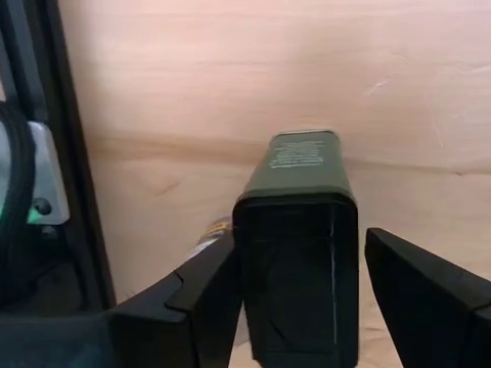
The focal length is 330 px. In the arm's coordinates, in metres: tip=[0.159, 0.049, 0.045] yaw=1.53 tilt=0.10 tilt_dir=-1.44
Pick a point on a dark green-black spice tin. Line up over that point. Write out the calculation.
Dark green-black spice tin: pixel (298, 175)
Going straight down, the gripper lands at: (301, 244)
Gap right in the image: about -0.001 m
Gap up in the image: about 0.025 m
Image right, in the arm's axes = (cos(yaw), sin(yaw)) = (cos(1.53), sin(1.53)) = (0.041, 0.999)
Image up, in the arm's axes = (-sin(yaw), cos(yaw)) = (-0.999, 0.041)
Move = gap right * image right + gap up * image up = -0.001 * (0.041, 0.999) + 0.025 * (-0.999, 0.041) = (-0.025, 0.000) m
Goal = tip + move = (0.159, 0.049) + (-0.025, 0.000) = (0.134, 0.049) m
Length of the move = sqrt((-0.025)^2 + 0.000^2) = 0.025 m
Lined up before moving (within 0.02 m)? 0.025 >= 0.02, so no
